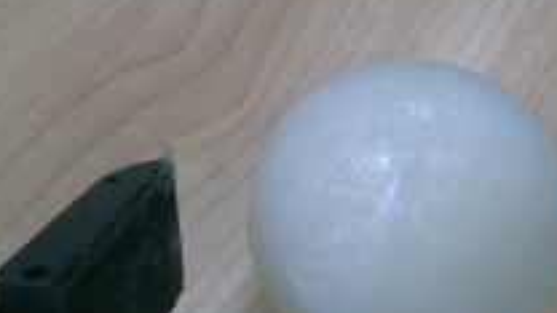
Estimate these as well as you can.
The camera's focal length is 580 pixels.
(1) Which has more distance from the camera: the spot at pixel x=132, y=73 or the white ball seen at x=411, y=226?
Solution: The spot at pixel x=132, y=73 lies farther out.
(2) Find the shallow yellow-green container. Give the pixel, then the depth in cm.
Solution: The camera can't see the shallow yellow-green container from here.
